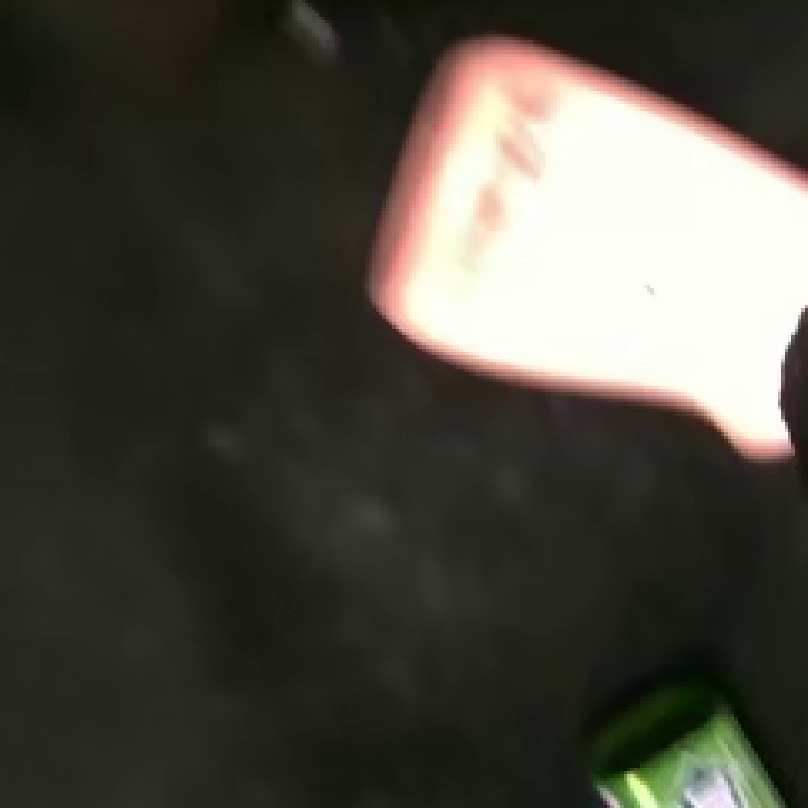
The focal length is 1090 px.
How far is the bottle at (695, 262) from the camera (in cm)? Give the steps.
True span ≈ 5.0 cm
Endpoints: (644, 401), (742, 138)
Span in the image = √((742 − 644)² + (401 − 138)²) = 281 px
Distance from the camera = focal length × true span / span in the image = 1090 × 5.0 / 281 = 19.4 cm
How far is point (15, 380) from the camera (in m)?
0.203
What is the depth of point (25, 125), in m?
0.198
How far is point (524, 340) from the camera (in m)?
0.192
